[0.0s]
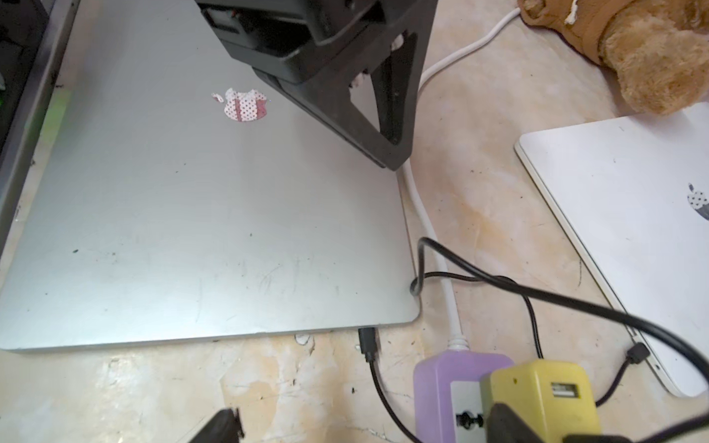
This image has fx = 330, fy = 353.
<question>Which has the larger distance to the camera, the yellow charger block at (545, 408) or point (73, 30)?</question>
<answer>point (73, 30)</answer>
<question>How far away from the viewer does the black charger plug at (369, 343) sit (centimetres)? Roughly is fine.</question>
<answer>19cm</answer>
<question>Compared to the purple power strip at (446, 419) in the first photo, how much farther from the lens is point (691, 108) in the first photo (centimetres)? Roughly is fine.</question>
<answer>22cm</answer>
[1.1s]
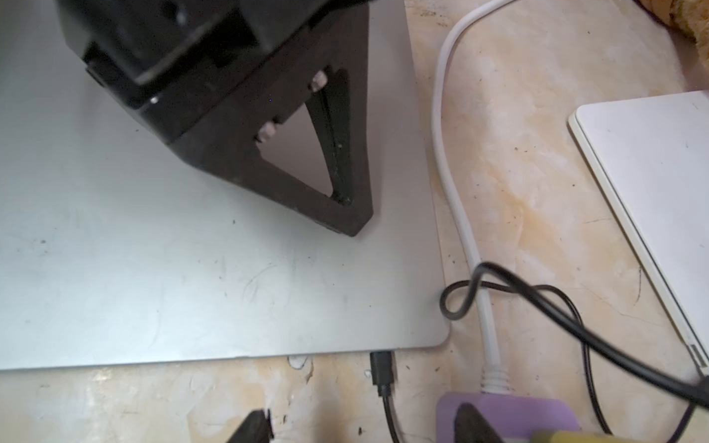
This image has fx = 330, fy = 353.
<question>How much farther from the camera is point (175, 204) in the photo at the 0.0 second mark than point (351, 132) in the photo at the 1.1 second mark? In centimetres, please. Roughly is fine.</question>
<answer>8cm</answer>
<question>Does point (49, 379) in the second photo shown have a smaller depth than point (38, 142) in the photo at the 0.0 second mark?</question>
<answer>yes</answer>
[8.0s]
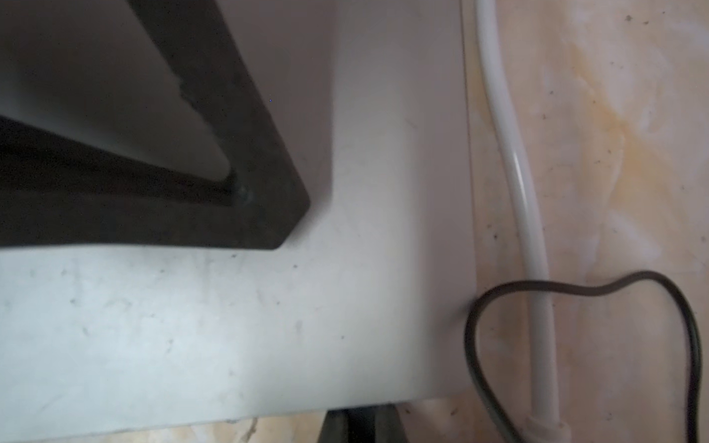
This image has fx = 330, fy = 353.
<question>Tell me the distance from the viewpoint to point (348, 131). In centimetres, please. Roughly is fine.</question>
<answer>9cm</answer>
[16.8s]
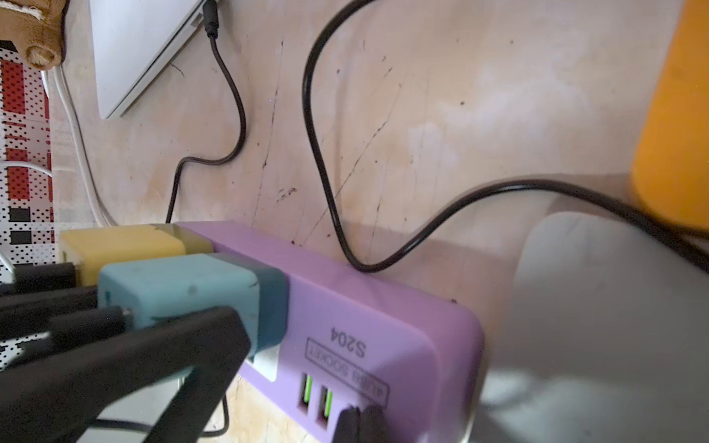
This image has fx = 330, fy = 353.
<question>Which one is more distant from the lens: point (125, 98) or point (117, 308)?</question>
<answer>point (125, 98)</answer>
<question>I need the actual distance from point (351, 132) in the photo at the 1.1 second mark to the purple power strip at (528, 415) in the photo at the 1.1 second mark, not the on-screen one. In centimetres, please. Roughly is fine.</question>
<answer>12cm</answer>
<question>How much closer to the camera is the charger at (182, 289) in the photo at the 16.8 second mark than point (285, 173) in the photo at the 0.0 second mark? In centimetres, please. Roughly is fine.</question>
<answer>14cm</answer>
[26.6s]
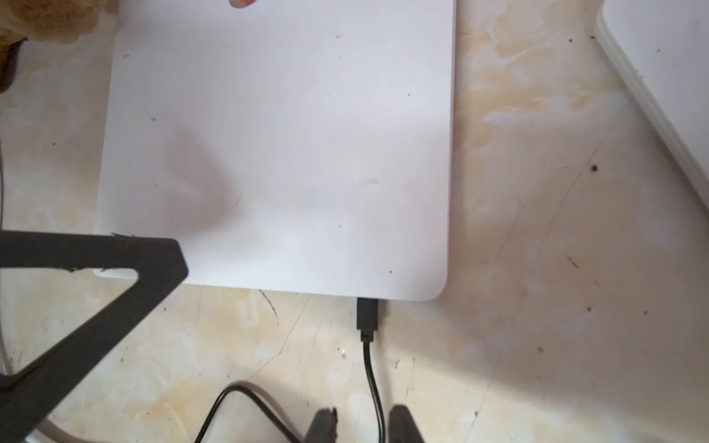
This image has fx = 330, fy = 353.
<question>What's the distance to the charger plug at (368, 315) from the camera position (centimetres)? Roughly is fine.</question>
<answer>14cm</answer>
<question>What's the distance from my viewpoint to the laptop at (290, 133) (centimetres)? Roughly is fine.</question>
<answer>17cm</answer>
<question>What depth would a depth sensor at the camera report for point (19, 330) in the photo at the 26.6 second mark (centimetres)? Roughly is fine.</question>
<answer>24cm</answer>
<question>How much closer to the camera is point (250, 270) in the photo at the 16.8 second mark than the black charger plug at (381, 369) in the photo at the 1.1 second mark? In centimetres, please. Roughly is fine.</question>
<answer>3cm</answer>
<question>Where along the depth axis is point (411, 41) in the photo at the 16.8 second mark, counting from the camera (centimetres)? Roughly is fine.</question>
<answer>12cm</answer>
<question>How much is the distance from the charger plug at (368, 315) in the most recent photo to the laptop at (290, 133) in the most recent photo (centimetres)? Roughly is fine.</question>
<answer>9cm</answer>
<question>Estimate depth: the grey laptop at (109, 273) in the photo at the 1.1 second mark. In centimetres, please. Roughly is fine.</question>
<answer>13cm</answer>
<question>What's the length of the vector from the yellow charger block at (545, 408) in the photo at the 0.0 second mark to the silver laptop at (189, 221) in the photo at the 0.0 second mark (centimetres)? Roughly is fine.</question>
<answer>20cm</answer>
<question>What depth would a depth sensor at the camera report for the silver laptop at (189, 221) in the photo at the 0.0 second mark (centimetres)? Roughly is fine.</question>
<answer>20cm</answer>
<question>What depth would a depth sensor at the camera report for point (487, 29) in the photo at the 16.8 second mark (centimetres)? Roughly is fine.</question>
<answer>11cm</answer>
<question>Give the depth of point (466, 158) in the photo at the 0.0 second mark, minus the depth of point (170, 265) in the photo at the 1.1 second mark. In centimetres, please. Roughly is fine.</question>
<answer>15cm</answer>
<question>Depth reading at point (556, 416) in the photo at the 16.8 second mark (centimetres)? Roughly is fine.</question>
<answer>8cm</answer>
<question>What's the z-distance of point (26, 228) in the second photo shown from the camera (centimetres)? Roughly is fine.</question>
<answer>13cm</answer>
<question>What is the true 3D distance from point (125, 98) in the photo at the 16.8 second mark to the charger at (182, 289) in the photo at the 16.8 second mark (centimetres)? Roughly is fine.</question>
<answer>25cm</answer>
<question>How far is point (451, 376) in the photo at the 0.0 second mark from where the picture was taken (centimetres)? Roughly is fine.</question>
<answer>17cm</answer>
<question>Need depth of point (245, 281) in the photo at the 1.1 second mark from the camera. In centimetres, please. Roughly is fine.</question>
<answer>14cm</answer>
